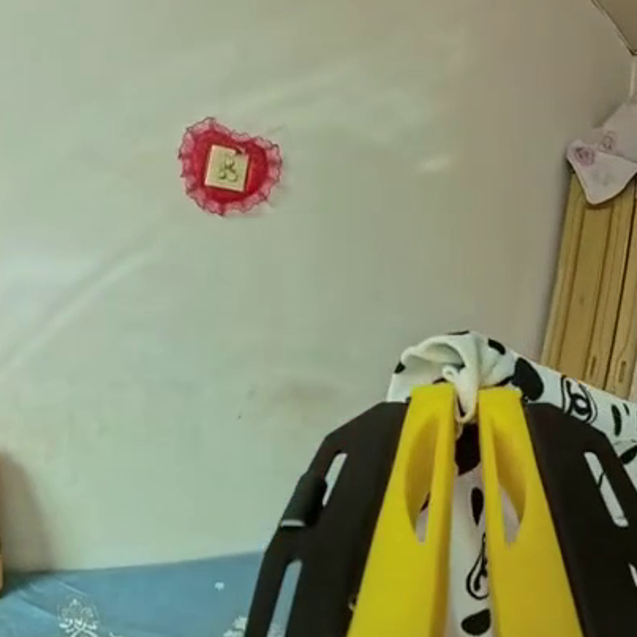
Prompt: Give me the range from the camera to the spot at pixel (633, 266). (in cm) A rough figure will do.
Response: about 197 cm

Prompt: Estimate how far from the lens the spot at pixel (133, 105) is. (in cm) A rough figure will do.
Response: about 143 cm

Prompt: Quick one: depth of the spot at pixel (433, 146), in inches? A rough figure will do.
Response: about 79 in

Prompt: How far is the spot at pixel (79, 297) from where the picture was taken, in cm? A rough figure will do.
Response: about 141 cm

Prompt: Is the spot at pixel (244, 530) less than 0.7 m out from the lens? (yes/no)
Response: no

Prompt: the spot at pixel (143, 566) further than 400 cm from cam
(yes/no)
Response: no

